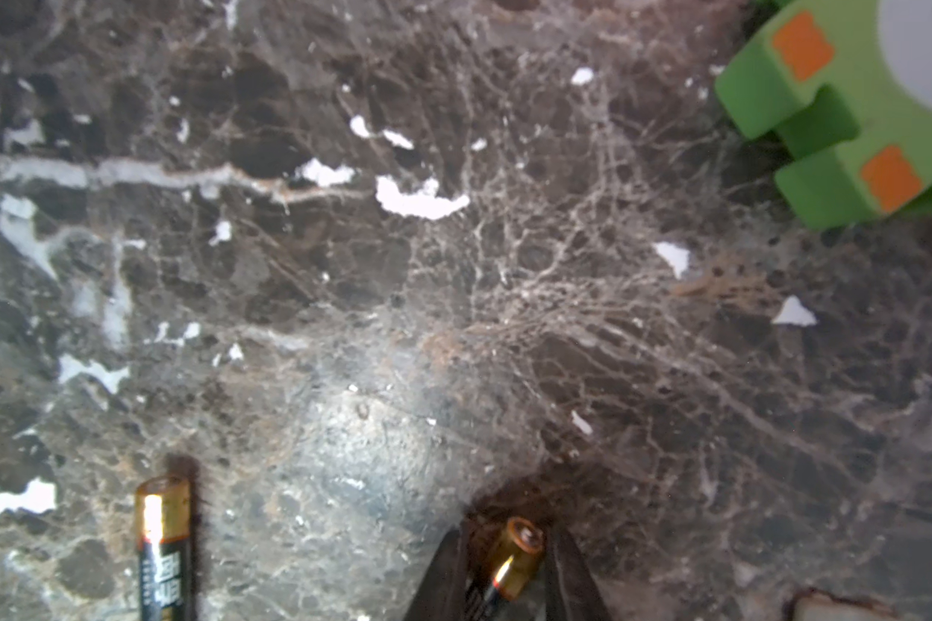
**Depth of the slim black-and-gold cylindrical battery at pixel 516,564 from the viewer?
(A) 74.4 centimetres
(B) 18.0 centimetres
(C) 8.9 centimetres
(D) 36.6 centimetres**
C

